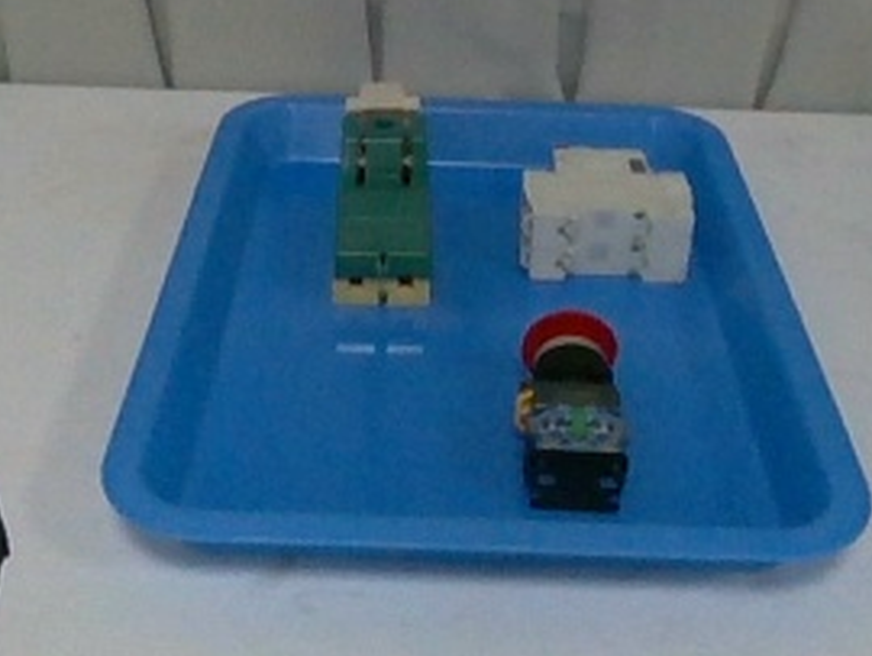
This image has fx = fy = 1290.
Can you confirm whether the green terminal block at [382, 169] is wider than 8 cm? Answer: No.
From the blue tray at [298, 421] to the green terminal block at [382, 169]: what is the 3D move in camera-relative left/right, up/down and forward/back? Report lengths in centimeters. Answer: Right 3.2 cm; up 10.2 cm; forward 10.5 cm.
